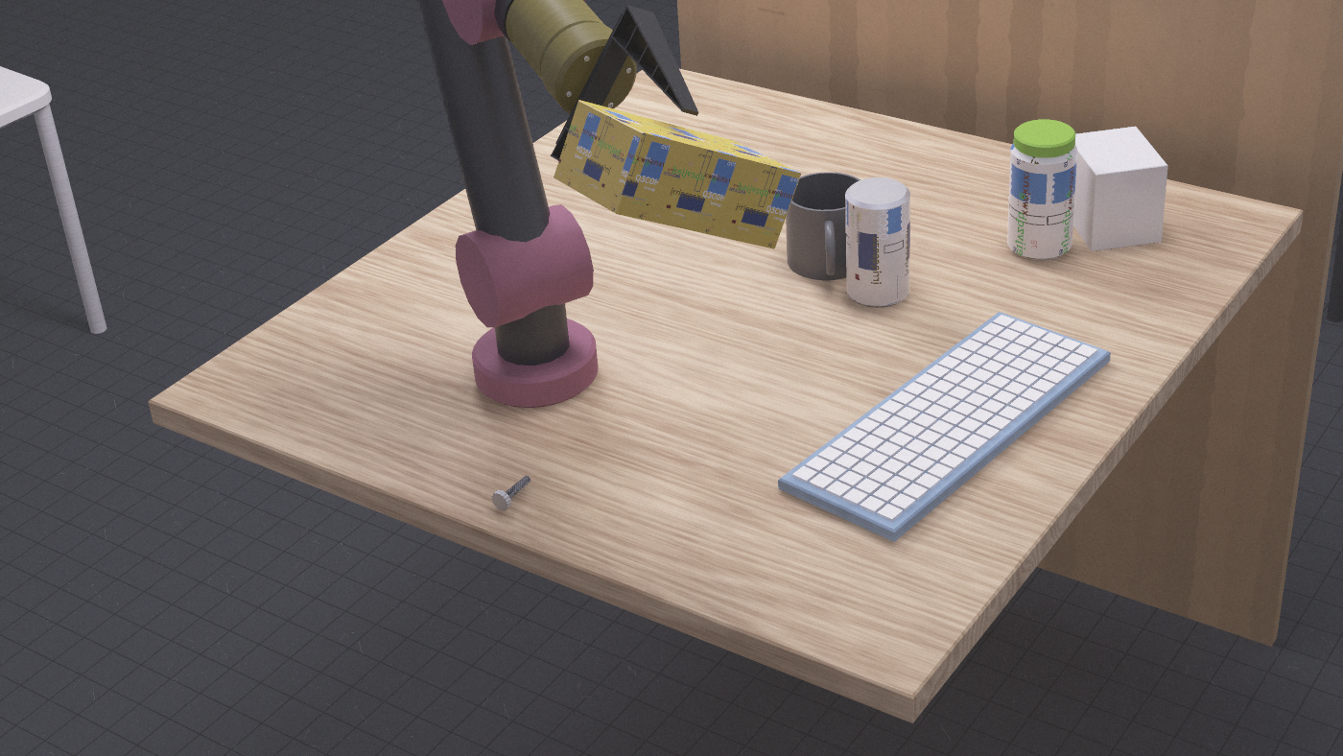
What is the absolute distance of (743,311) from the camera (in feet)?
6.795

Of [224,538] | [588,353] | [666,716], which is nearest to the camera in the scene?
[588,353]

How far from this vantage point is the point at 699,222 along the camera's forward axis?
1.518 m

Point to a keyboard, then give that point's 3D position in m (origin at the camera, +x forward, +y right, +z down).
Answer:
(943, 425), at (1.848, 0.254, 0.044)

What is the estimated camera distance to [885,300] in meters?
2.052

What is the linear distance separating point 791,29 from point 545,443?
2.883 ft

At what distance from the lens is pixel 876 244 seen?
6.609 ft

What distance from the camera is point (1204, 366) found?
96.36 inches

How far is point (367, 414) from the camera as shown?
1952mm

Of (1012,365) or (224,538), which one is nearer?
(1012,365)

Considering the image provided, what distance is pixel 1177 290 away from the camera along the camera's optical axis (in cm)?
205.4

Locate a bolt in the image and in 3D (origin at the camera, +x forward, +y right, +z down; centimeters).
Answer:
[506, 497], at (179.7, -15.0, 10.8)

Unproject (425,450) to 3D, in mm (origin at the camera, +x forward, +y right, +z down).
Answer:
(1895, -235, 69)

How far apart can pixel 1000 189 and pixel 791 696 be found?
2.428 ft

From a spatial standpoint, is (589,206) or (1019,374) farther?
(589,206)

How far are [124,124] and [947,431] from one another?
277.5 cm

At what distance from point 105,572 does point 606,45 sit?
1.580 meters

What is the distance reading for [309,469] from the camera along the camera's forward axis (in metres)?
1.895

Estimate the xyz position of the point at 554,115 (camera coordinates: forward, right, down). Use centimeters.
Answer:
(407.0, -23.9, -53.9)
